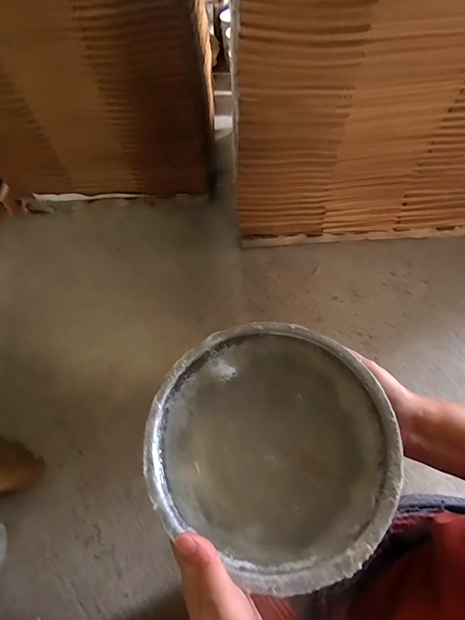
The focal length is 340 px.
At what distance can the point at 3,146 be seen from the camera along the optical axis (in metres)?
1.74

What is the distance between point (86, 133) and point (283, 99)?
1.05 meters

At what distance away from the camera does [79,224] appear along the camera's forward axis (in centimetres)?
204.1

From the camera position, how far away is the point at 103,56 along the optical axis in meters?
1.43

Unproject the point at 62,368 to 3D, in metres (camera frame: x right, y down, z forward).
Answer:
(-0.749, 0.256, 1.504)

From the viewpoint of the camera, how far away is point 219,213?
6.653ft

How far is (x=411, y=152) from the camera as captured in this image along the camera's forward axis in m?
1.35

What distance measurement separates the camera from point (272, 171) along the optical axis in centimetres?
142.2

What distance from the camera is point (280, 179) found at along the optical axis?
1.45 metres

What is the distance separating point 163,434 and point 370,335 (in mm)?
1392

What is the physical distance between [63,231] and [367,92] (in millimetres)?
1710

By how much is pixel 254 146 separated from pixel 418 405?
127.0 cm

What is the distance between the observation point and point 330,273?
1699 mm

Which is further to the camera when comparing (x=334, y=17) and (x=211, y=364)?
(x=334, y=17)

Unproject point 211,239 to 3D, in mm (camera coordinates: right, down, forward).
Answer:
(-128, -424, 2061)

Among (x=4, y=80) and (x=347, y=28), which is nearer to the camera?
(x=347, y=28)

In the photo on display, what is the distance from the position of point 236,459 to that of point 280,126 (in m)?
1.29

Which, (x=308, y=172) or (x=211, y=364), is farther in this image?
(x=308, y=172)

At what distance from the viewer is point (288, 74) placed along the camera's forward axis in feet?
3.83

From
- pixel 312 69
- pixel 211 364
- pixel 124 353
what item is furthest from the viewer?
pixel 124 353

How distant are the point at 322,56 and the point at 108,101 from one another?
99.6 cm

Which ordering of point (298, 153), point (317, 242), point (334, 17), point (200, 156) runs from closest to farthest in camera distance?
point (334, 17), point (298, 153), point (317, 242), point (200, 156)

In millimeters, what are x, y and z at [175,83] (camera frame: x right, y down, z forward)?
(-267, -1063, 1606)
